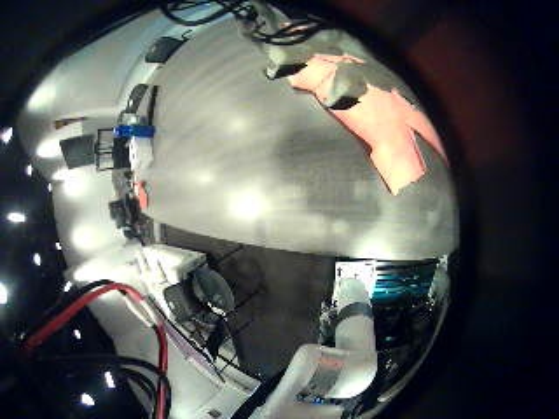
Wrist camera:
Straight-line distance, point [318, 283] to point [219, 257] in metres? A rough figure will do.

1.1

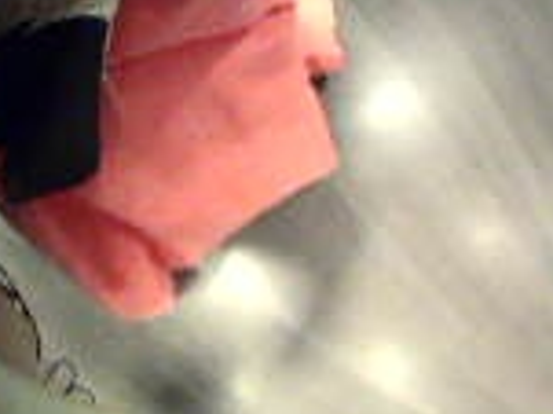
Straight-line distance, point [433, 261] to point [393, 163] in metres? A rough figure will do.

0.1

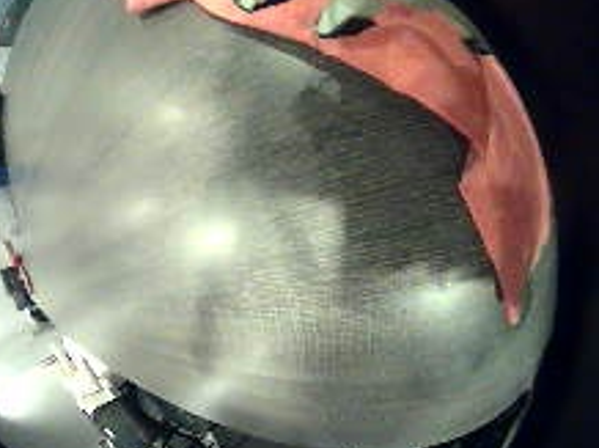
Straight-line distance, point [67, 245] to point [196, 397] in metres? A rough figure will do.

0.3

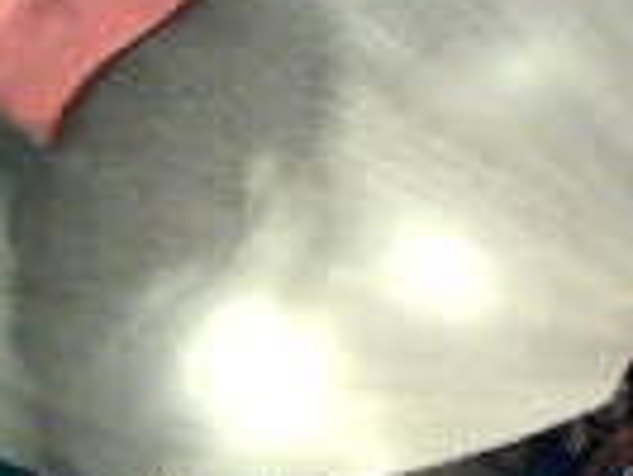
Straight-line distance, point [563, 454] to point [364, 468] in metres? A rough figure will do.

1.9

